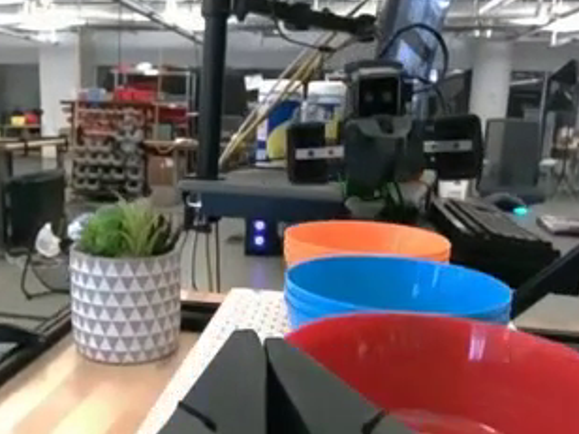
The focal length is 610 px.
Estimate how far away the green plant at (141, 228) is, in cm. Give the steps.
True span ≈ 11.1 cm
Edge pixels: (83, 228), (177, 228)
Span in the image = 177 − 83 = 94 px
Depth = focal length × true span ÷ span in the image = 610 × 11.1 ÷ 94 = 72.0 cm
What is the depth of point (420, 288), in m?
0.360
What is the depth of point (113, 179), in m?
5.020
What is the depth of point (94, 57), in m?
5.070
